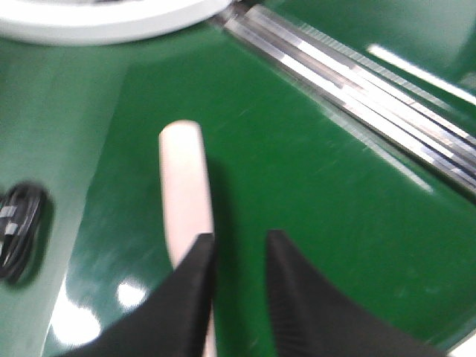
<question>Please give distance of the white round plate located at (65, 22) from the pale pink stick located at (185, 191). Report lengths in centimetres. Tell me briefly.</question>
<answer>About 34.5 centimeters, straight-line.</answer>
